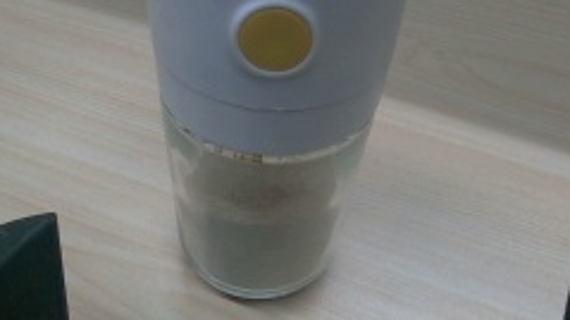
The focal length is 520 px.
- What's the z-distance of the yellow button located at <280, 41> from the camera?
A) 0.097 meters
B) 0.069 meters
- A
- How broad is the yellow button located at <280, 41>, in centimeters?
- 1.3 centimeters
